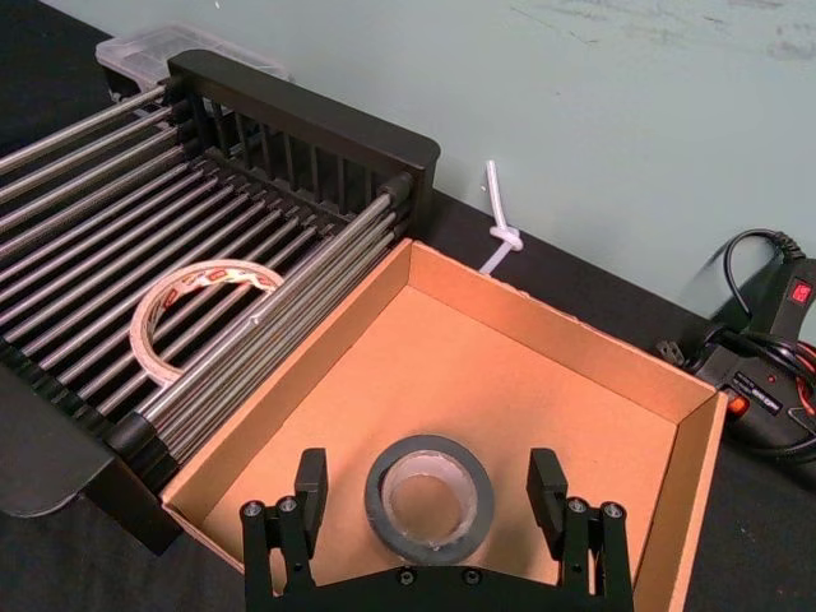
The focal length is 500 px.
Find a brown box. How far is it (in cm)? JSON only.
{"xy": [435, 347], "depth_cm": 31.4}
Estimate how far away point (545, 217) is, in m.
0.384
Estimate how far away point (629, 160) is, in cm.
32.0
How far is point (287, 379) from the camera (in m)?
0.253
